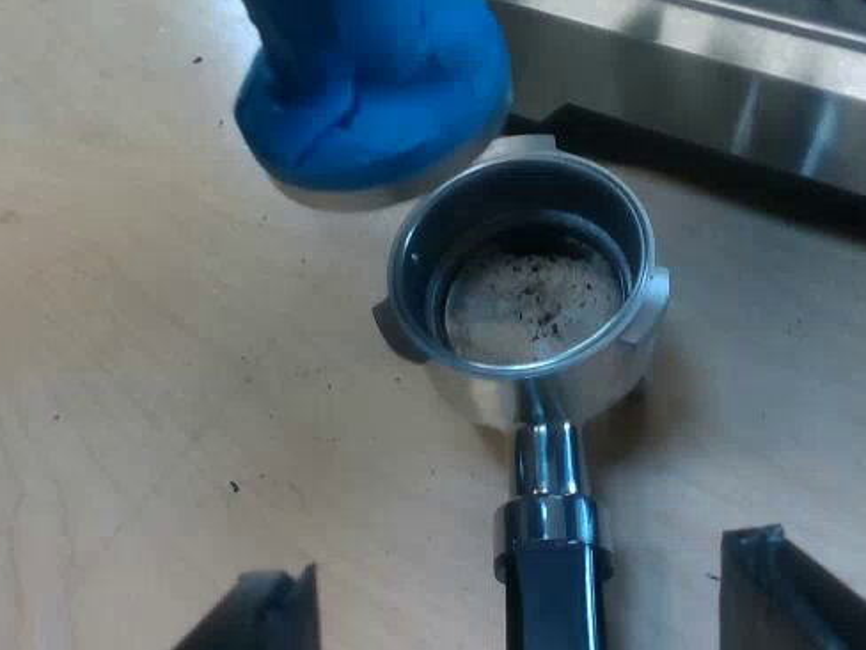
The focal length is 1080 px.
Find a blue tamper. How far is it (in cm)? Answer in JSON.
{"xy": [377, 91], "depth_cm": 18.8}
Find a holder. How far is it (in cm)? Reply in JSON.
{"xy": [527, 304], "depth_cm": 25.5}
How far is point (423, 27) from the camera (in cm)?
19.0
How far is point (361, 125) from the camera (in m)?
0.188
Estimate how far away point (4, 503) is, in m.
0.306
